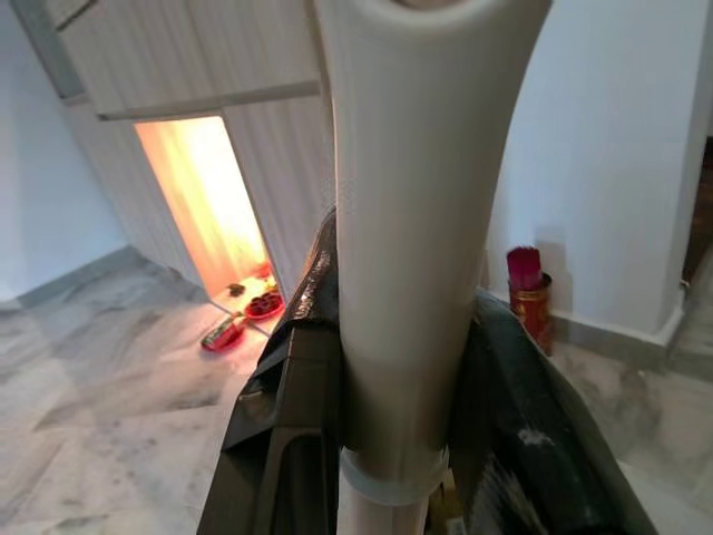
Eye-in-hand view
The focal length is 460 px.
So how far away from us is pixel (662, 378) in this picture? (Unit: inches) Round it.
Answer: Around 40 in.
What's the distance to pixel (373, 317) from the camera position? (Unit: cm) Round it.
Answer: Approximately 6 cm.
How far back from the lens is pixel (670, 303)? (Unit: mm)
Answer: Depth: 1011 mm.
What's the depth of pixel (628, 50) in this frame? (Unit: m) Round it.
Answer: It's about 0.81 m away.
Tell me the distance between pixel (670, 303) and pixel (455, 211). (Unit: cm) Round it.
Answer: Best guess: 117 cm.
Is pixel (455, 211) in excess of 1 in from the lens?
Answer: Yes.
